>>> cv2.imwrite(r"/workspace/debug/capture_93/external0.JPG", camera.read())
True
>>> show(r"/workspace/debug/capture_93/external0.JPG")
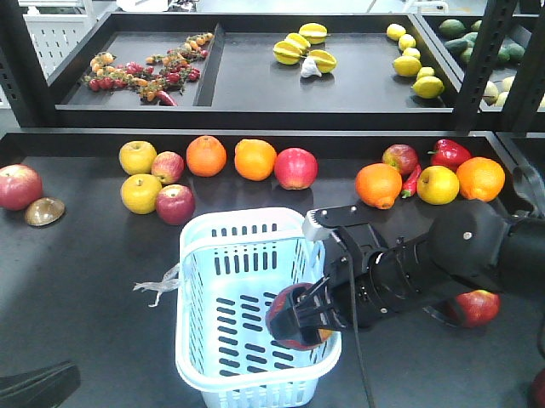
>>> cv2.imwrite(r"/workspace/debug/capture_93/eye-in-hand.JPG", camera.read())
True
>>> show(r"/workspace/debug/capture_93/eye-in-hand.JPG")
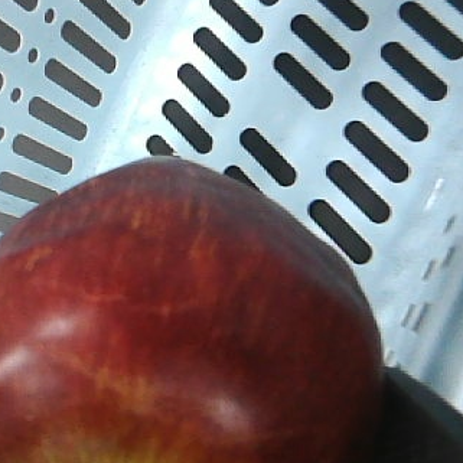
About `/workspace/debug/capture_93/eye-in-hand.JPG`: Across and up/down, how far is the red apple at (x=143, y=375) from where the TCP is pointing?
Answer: Left: 0.1 cm and up: 2.3 cm.
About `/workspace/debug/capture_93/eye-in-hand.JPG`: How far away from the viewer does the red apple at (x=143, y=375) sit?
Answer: 9.0 cm.
